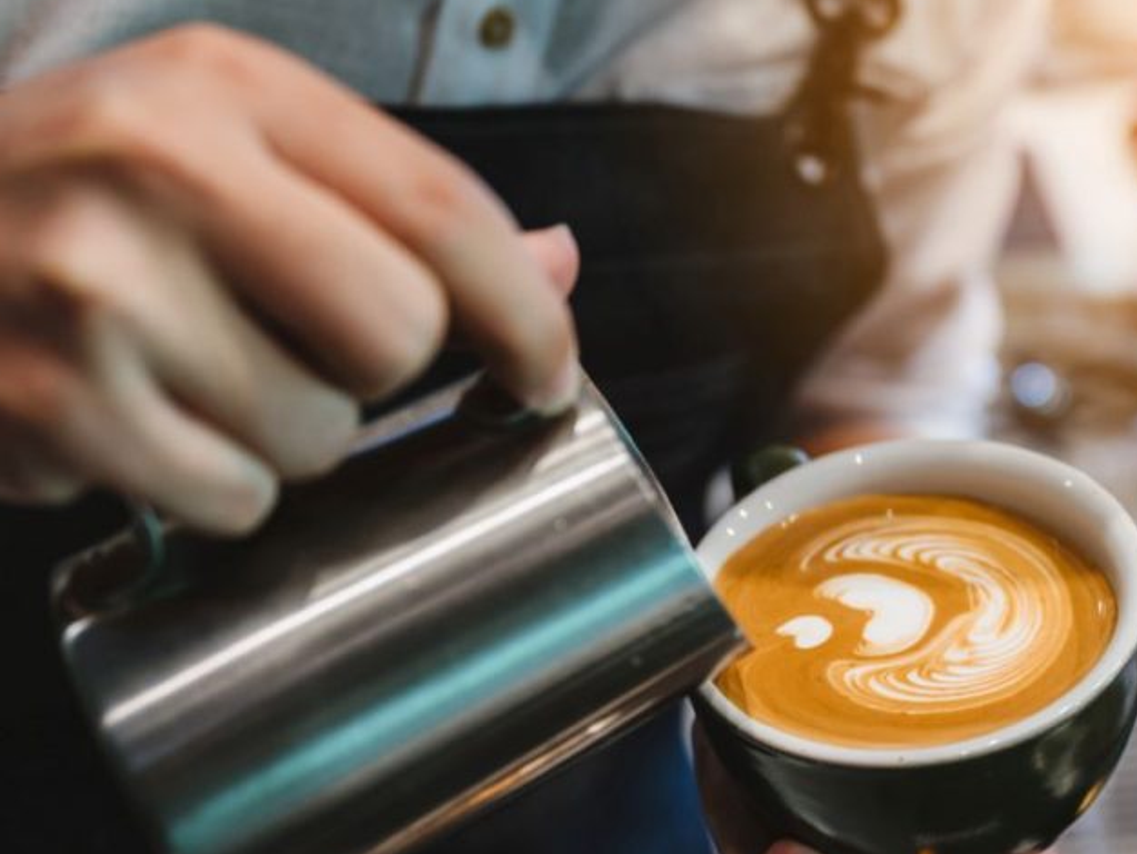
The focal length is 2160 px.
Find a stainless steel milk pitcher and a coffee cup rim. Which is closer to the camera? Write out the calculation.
Stainless steel milk pitcher: at (385, 644), depth: about 37.2 cm
Coffee cup rim: at (930, 466), depth: about 46.9 cm
Compare the depths: 37.2 < 46.9
Answer: stainless steel milk pitcher
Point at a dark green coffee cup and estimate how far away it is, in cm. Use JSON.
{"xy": [967, 773], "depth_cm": 39.6}
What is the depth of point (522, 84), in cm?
54.5
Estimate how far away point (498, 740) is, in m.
0.387
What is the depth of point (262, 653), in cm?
36.4
